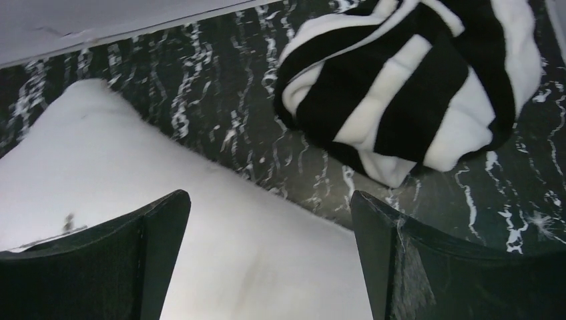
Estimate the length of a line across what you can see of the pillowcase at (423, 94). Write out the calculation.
Physical size ~ 32.3 cm
Endpoints: (273, 94), (534, 94)
Size in pixels = 534 - 273 = 261 px
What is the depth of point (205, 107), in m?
0.45
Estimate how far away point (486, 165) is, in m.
0.36
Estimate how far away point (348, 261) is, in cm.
26.2
